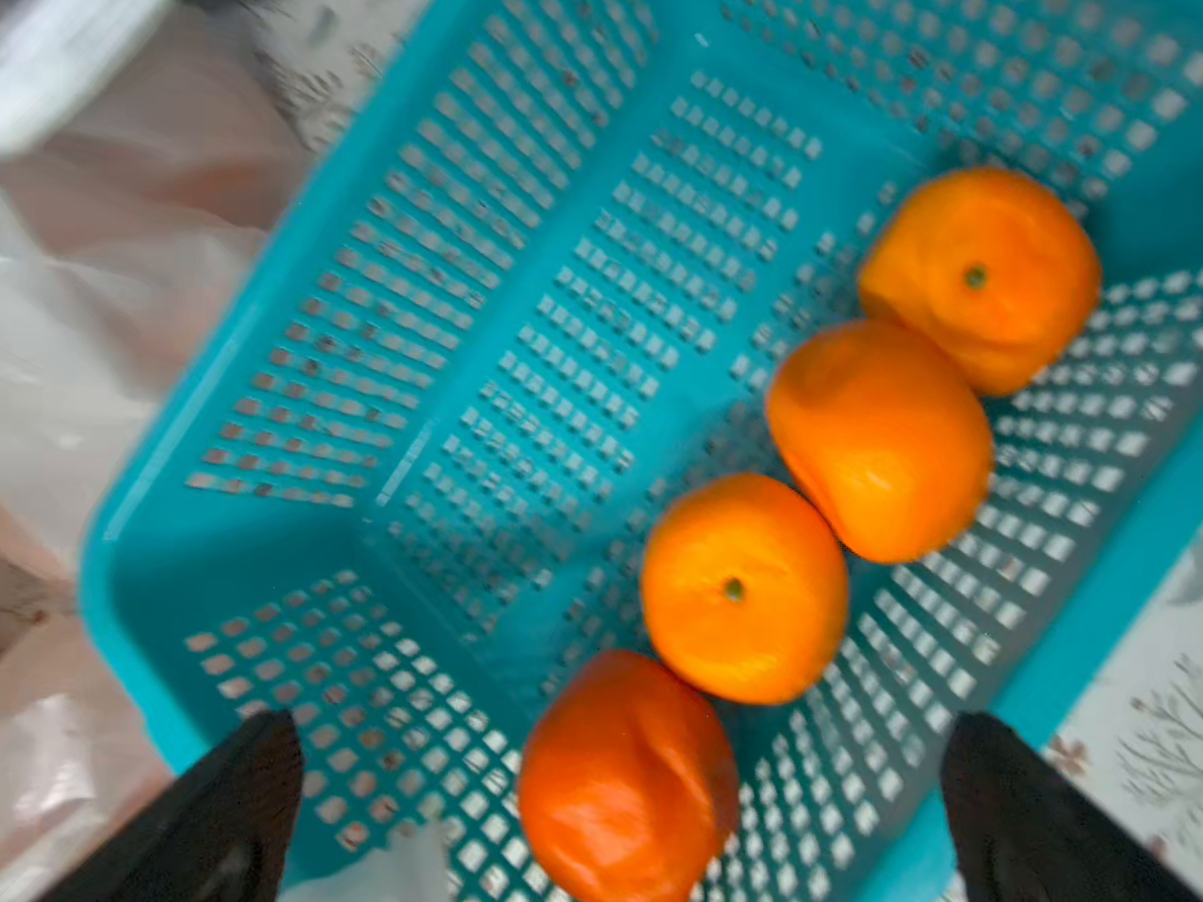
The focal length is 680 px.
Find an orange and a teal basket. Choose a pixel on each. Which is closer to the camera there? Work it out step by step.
Orange: at (742, 581), depth ≈ 22.8 cm
Teal basket: at (775, 4), depth ≈ 26.9 cm
Compare the depths: 22.8 < 26.9
Answer: orange
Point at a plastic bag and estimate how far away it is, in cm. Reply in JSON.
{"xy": [21, 172], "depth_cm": 22.9}
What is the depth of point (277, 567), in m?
0.281
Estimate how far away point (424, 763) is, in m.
0.250
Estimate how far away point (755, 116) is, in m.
0.299
